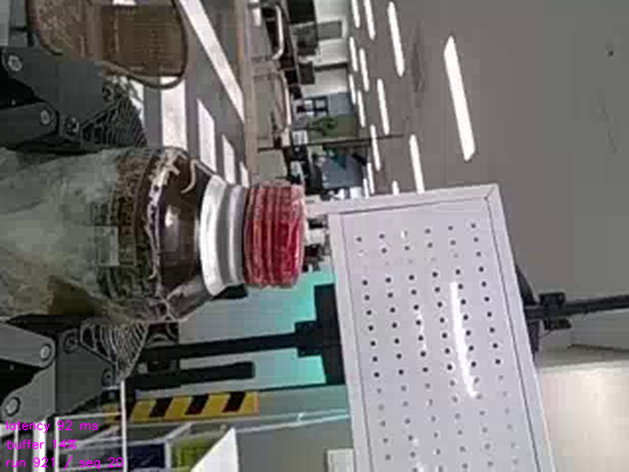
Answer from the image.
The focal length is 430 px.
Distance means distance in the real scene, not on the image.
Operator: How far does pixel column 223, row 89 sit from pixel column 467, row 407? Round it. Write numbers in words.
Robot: Five hundred eighty-three centimetres.
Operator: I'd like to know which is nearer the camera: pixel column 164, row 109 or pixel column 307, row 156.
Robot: Pixel column 164, row 109.
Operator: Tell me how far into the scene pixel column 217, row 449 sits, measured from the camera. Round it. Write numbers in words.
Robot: One hundred thirty-seven centimetres.
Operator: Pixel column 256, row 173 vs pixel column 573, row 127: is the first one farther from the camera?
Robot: Yes.
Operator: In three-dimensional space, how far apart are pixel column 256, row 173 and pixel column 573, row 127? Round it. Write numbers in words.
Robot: Four hundred eighty-nine centimetres.
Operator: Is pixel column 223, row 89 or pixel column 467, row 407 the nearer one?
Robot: Pixel column 467, row 407.
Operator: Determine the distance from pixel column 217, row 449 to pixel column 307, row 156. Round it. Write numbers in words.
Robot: Eight hundred sixty-five centimetres.
